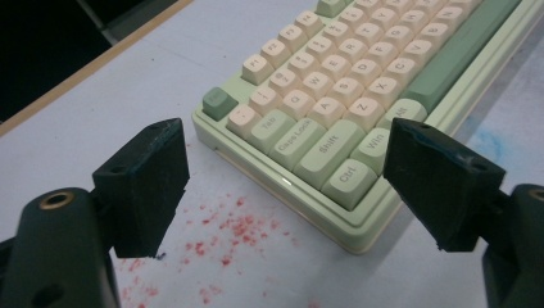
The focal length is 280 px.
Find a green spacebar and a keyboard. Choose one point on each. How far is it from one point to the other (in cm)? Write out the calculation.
Green spacebar: pixel (427, 89), depth ≈ 14.9 cm
Keyboard: pixel (372, 60), depth ≈ 17.1 cm
Difference in the image plane ≈ 3.1 cm
Depth difference = 17.1 - 14.9 = 2.2 cm
Distance = √(difference in the image plane² + depth difference²) = √(3.1² + 2.2²) = 3.8 cm
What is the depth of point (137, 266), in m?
0.168
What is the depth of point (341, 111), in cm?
15.9
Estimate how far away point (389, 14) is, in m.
0.194
